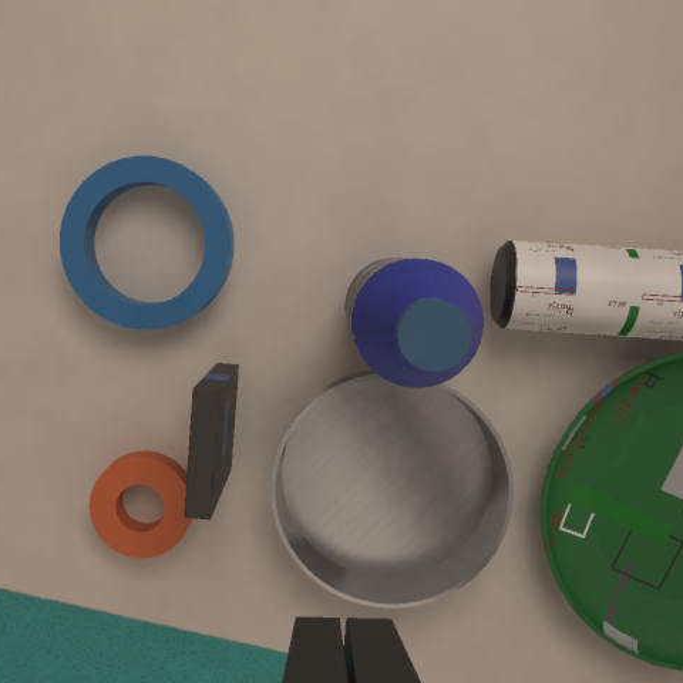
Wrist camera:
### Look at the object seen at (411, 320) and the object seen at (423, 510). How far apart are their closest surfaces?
0.006 metres.

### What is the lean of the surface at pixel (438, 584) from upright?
4 deg.

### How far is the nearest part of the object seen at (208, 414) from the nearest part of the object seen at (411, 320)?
0.076 metres.

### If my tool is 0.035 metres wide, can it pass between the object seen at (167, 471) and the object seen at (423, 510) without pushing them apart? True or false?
True.

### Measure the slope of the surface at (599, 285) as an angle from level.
8 deg.

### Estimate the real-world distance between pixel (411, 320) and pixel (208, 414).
0.142 metres.

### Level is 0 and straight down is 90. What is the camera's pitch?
84 deg.

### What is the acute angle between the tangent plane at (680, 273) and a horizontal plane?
30 deg.

